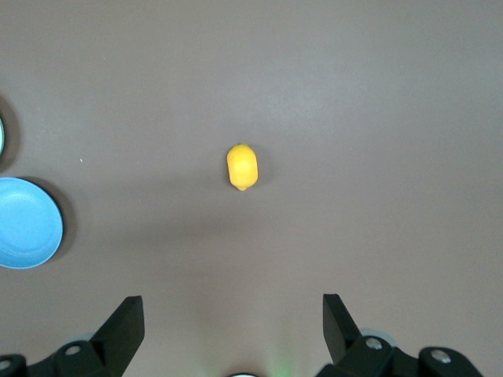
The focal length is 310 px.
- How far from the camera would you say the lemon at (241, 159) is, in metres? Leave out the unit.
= 0.578
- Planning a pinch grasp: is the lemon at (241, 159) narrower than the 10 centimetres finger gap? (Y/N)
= Y
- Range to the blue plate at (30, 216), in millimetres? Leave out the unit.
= 645
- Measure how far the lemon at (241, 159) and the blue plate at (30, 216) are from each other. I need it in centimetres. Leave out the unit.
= 47.5
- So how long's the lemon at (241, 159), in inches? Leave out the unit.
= 3.5
